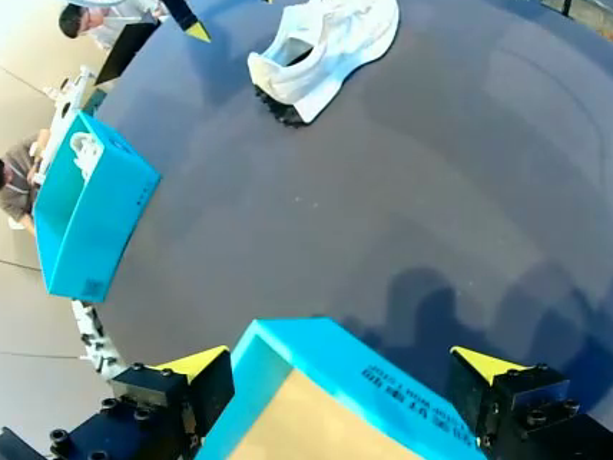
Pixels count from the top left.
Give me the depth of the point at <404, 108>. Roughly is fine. 14 in
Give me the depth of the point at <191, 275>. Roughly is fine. 17 in
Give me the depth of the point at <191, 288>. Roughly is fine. 17 in
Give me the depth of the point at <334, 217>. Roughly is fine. 14 in
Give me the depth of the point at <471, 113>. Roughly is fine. 13 in
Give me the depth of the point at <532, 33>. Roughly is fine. 12 in
